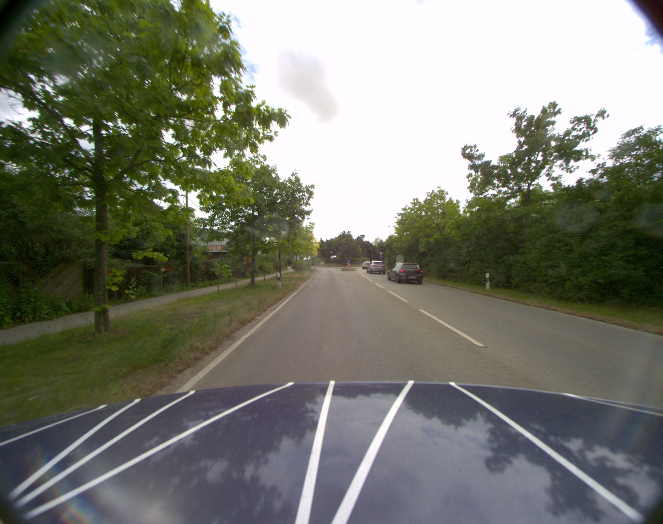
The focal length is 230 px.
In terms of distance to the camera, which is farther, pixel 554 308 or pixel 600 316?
pixel 554 308

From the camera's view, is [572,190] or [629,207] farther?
[572,190]

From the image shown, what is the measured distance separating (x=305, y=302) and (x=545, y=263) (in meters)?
10.2

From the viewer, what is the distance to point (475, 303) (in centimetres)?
951

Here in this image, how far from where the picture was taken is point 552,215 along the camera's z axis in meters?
9.56

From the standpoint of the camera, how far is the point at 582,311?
840 centimetres

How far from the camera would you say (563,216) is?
30.3 feet

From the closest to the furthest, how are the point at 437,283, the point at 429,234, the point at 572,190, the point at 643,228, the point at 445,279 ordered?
the point at 643,228 → the point at 572,190 → the point at 437,283 → the point at 445,279 → the point at 429,234

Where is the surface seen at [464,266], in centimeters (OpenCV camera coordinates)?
(924, 12, 1633)

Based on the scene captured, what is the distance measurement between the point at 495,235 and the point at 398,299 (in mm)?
8943

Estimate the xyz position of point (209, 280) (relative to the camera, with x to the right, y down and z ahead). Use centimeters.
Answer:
(-1008, 125, 1900)

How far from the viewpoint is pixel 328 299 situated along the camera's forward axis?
396 inches

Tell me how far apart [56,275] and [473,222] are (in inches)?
784

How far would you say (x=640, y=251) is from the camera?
778 centimetres

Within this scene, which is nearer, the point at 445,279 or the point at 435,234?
the point at 445,279

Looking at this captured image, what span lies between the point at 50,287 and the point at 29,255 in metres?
1.27

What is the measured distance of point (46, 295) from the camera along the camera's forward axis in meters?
8.30

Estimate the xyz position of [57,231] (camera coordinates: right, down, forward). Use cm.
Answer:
(-896, -106, 757)

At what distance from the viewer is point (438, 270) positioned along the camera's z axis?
20.1 meters

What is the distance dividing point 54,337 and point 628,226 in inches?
629

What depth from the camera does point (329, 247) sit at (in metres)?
66.7

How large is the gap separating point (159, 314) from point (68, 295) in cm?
459

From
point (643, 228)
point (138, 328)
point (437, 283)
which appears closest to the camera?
point (138, 328)
